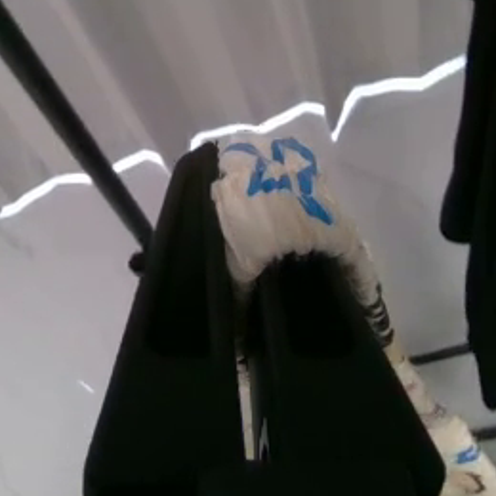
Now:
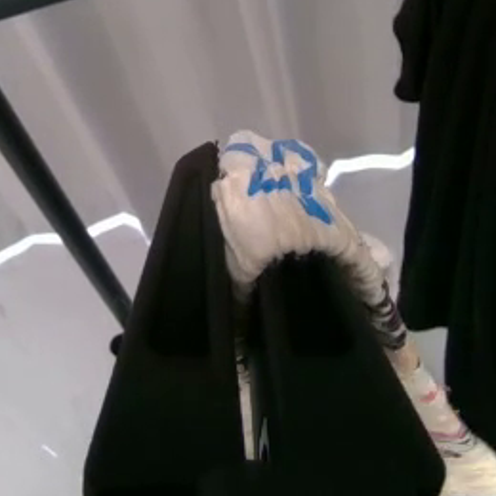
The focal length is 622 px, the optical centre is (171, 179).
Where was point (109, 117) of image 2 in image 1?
[124, 51]
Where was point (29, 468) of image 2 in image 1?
[65, 395]
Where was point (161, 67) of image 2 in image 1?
out of view
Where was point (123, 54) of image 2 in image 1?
out of view
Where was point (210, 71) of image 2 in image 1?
out of view
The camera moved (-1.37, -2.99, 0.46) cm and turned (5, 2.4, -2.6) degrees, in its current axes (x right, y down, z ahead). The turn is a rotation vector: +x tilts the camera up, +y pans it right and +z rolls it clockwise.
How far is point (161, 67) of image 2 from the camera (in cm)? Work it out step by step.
Same point in image 1: out of view, so can't triangulate
Depth by eye ≈ 128.4 cm
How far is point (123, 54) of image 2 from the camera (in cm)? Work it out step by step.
Same point in image 1: out of view, so can't triangulate
Depth by eye ≈ 125.0 cm
